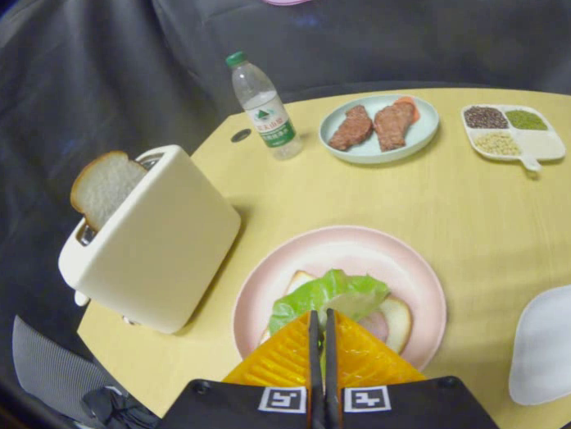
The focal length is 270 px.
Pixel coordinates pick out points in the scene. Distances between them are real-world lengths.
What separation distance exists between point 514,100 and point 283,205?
21.11 inches

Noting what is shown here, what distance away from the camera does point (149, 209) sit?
0.843 ft

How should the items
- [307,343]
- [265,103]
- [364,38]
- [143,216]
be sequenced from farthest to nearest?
1. [364,38]
2. [265,103]
3. [143,216]
4. [307,343]

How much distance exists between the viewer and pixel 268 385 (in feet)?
0.254

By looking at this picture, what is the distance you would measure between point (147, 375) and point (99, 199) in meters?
0.278

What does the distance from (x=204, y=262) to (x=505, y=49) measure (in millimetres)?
806

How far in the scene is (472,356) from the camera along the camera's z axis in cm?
16.0

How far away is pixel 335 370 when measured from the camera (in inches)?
3.31

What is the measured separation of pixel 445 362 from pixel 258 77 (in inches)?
18.76

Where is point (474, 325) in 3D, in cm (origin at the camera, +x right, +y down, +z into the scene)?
(16.6, 11.9, 17.9)

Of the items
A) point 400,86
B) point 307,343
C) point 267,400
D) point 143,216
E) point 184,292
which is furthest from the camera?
point 400,86

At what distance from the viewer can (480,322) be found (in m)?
0.178

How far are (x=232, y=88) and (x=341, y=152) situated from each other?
60.0cm

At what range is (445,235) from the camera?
25.8 cm

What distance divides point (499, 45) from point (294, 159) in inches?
23.72

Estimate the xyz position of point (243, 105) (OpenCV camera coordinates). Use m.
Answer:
(-0.074, -0.201, 0.401)

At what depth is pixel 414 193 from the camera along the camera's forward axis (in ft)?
1.036

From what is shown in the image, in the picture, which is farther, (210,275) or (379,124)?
(379,124)

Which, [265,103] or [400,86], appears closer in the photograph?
[265,103]

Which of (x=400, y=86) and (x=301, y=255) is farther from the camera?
(x=400, y=86)

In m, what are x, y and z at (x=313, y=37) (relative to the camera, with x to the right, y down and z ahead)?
(0.052, -0.546, 0.571)

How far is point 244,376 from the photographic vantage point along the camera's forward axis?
0.272 ft

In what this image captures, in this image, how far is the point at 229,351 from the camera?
0.267 m
